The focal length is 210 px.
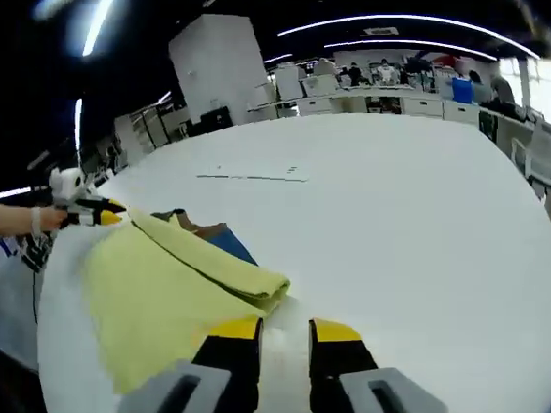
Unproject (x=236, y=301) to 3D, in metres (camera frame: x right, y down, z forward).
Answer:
(-0.031, 0.074, 0.149)

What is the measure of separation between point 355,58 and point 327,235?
20.344 feet

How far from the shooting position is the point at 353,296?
13.8cm

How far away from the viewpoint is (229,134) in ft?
3.095

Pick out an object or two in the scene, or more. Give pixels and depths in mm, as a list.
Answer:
- template [213,234]: 232 mm

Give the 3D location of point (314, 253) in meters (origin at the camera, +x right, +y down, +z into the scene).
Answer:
(0.036, 0.044, 0.187)

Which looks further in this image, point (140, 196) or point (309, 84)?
point (309, 84)

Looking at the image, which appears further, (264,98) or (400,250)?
(264,98)

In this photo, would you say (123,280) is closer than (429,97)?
Yes

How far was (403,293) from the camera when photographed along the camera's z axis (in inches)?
4.93

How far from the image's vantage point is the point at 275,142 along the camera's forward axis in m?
0.578

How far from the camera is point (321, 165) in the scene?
0.355 metres

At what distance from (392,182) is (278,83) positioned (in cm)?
231.8

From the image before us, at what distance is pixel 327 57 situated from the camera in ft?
14.791

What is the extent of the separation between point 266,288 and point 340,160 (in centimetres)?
28.8

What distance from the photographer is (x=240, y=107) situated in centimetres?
265.1

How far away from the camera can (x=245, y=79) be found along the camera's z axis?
2649 mm

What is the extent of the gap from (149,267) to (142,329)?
0.286ft
